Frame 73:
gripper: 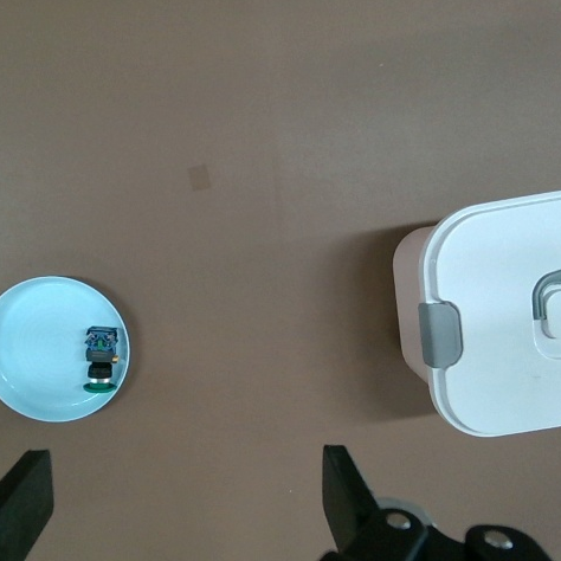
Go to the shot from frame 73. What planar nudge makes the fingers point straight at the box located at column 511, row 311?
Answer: Right: 29.5 cm and up: 0.8 cm.
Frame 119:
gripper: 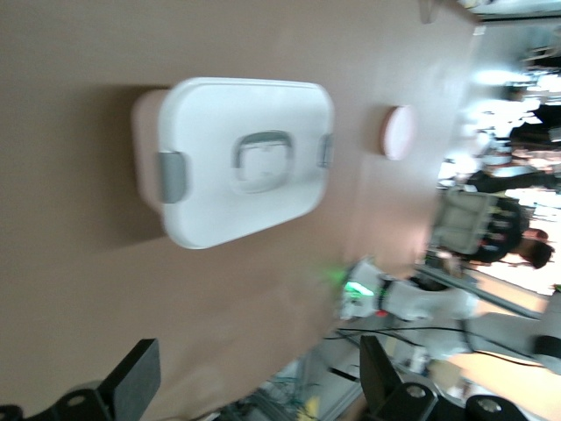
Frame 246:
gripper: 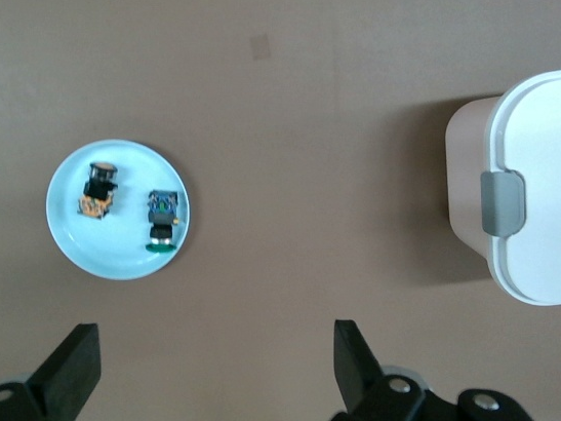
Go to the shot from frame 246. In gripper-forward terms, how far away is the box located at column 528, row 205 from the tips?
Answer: About 22.4 cm.
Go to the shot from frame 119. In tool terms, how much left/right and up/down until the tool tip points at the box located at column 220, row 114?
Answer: Left: 7.4 cm and up: 16.9 cm.
